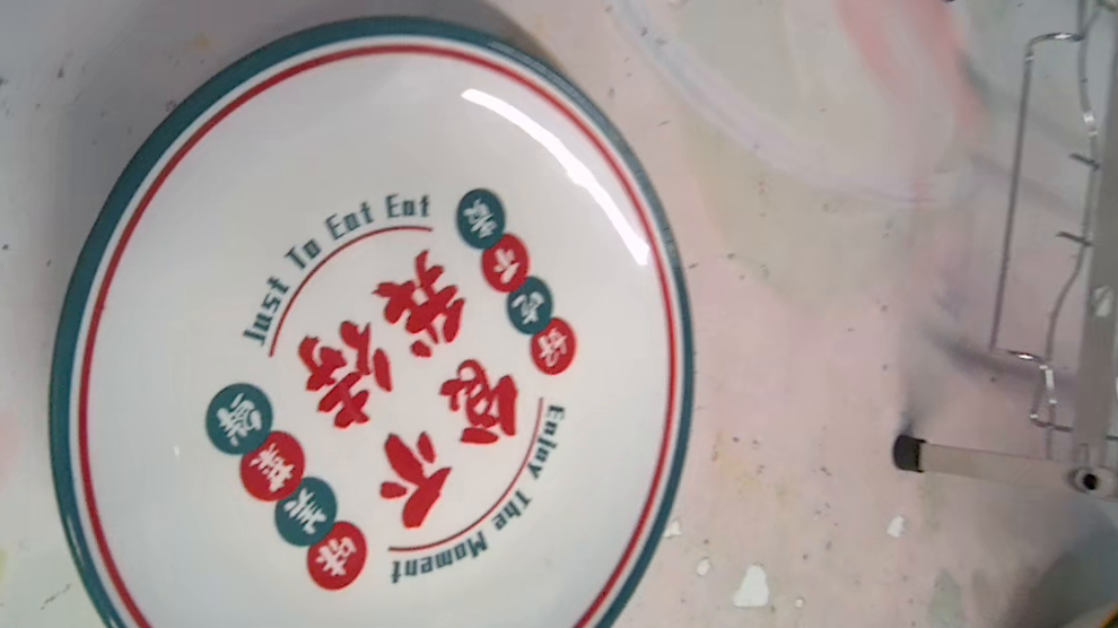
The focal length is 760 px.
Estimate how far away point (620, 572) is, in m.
0.263
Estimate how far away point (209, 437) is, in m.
0.207
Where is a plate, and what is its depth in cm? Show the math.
Location: (368, 389)
Edges: (52, 392), (690, 392)
Apparent size = 690 - 52 = 638 px
True size ≈ 20.1 cm
Distance = focal length · true size / apparent size = 760 · 20.1 / 638 = 23.9 cm
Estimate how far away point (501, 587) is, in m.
0.250
